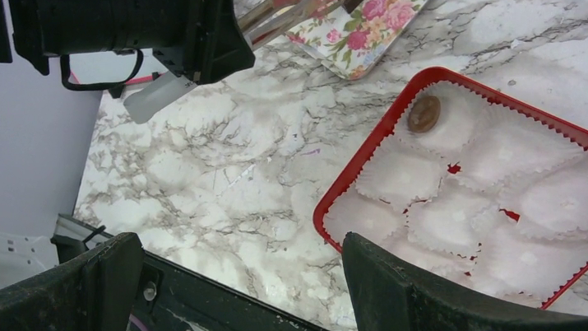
The approach-axis offset between the TCP and the red box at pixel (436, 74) is 0.20 m.
Relative to the gripper, the brown round is on the right.
Depth-wise, along the approach, the brown round lies in front of the fingers by 0.20 m.
The TCP must translate sideways to align with the red box, by 0.17 m right.
